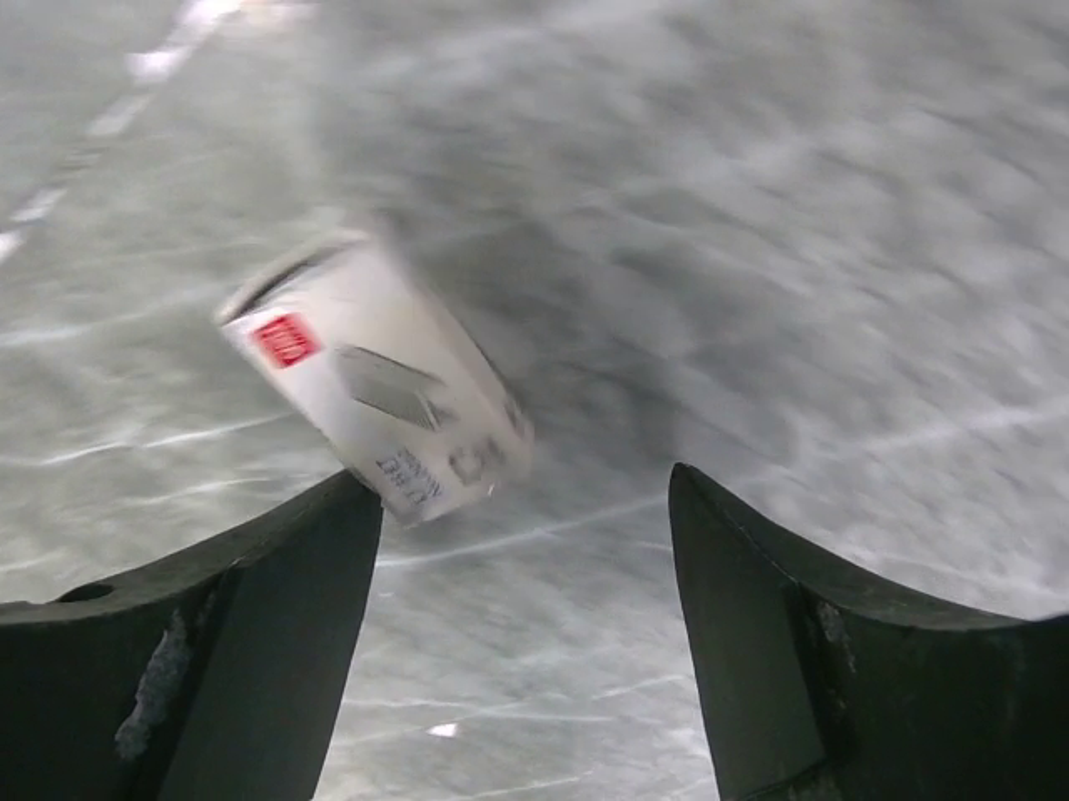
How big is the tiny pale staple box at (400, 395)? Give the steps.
True size ≈ 5.8 cm
Endpoints: (280, 260), (487, 494)
Size in the image = √((487 − 280)² + (494 − 260)²) = 312 px
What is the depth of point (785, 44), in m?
0.105
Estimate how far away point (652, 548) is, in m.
0.170
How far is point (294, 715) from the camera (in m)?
0.098
